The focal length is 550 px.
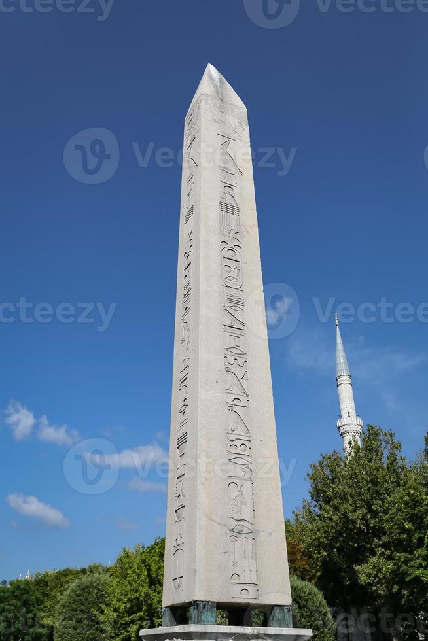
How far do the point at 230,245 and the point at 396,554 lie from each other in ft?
52.4

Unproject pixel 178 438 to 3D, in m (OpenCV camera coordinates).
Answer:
(-0.51, 1.72, 7.98)

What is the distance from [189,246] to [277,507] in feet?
14.9

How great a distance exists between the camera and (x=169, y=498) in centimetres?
788

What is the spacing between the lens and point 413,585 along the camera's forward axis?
64.0ft

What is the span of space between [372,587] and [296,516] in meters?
5.35

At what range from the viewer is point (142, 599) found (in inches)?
968

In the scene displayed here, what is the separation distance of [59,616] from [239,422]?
1185 inches

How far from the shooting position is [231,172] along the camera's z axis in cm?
1013

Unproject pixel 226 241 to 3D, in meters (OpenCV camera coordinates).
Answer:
(0.22, -1.34, 9.33)

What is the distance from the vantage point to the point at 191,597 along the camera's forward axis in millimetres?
6398

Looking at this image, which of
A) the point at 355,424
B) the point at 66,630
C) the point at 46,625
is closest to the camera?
the point at 66,630

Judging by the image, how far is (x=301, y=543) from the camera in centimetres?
2766

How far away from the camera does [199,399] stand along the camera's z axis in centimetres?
764

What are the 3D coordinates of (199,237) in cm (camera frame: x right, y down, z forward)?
(-24, -139, 912)

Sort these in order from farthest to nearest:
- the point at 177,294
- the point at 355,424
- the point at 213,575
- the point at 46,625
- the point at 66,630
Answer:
the point at 355,424 → the point at 46,625 → the point at 66,630 → the point at 177,294 → the point at 213,575

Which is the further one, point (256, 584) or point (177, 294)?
point (177, 294)

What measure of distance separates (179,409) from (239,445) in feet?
3.68

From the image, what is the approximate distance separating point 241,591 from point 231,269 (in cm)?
481

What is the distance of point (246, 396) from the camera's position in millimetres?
8133

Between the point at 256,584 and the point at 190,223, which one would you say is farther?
the point at 190,223

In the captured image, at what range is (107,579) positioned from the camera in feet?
107

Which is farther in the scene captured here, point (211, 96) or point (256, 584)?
point (211, 96)
